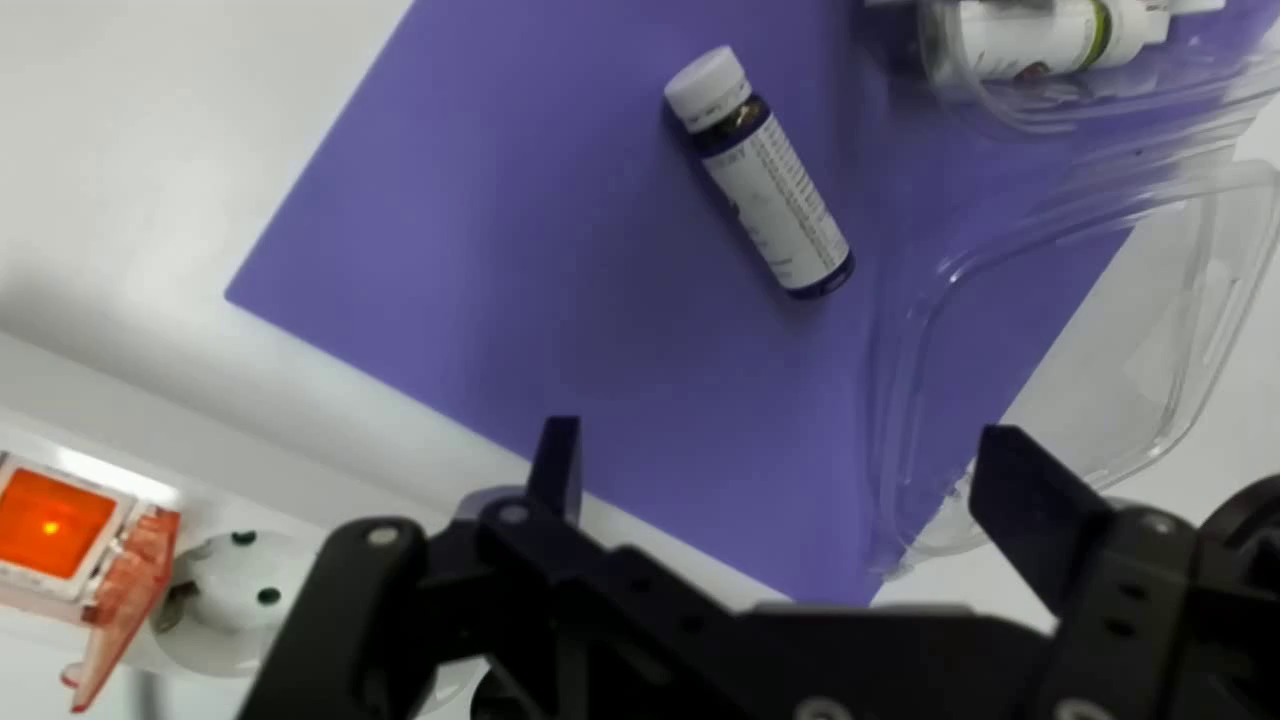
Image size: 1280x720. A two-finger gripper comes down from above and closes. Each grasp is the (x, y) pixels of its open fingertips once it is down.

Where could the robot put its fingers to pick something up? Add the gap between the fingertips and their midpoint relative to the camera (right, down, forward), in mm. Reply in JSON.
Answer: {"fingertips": [[692, 228], [800, 139]], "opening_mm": 45, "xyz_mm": [32, -56, 226]}

